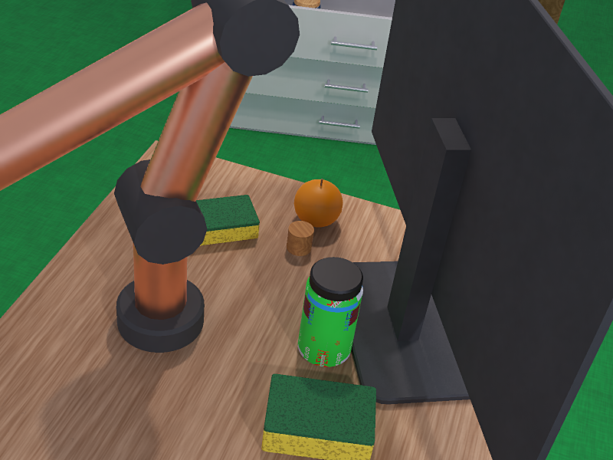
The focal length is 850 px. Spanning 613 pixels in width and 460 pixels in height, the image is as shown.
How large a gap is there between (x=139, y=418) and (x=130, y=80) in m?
0.35

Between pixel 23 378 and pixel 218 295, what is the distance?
0.24m

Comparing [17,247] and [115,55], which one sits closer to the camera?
[115,55]

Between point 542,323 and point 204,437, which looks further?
point 204,437

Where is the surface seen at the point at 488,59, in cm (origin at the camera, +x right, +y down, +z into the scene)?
(16.6, -15.5, 77.8)

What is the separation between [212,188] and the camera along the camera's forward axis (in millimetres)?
1185

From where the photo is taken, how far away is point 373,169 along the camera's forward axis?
251.0cm

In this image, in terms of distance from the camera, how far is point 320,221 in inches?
43.94

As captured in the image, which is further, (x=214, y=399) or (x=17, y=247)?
(x=17, y=247)

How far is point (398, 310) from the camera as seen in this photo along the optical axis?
981 millimetres

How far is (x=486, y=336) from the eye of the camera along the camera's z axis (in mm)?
796

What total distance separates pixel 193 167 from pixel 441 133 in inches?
9.61

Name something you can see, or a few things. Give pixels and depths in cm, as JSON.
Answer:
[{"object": "monitor", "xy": [490, 219], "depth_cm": 78.0}, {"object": "sponge", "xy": [319, 418], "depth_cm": 85.6}, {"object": "jar", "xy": [330, 311], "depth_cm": 89.6}, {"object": "cylinder", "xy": [299, 238], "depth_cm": 107.8}]

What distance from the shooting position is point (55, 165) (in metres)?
2.37

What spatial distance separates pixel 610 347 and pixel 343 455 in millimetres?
1380

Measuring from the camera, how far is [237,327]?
0.99 meters

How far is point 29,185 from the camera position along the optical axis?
7.500 ft

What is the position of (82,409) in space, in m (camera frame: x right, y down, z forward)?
(-0.232, 0.185, 0.883)
